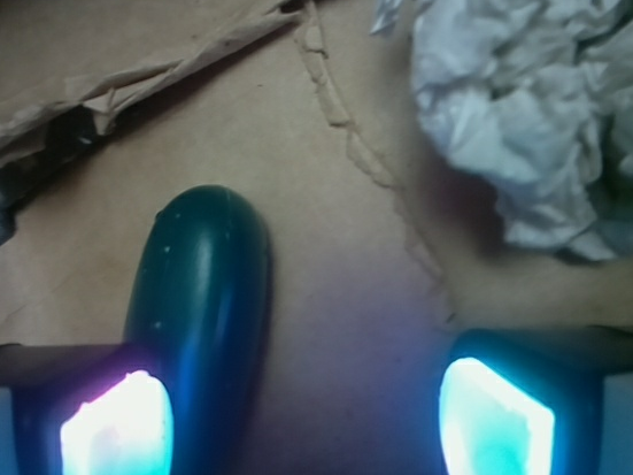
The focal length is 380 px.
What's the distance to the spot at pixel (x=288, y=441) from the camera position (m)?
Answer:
Measured from the camera, the spot at pixel (x=288, y=441) is 0.088 m away.
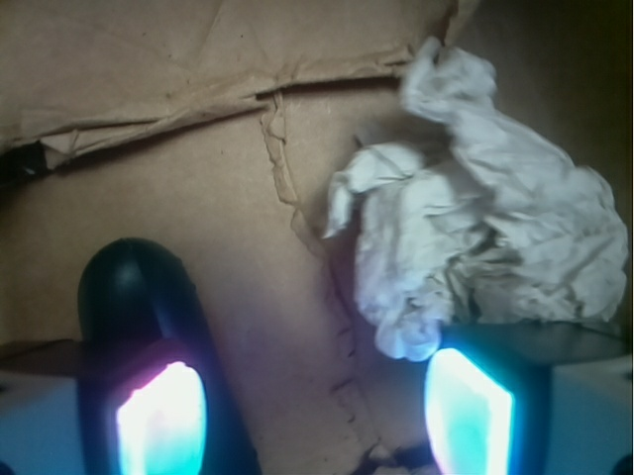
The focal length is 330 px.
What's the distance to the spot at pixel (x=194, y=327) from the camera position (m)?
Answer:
Measured from the camera, the spot at pixel (x=194, y=327) is 0.077 m away.
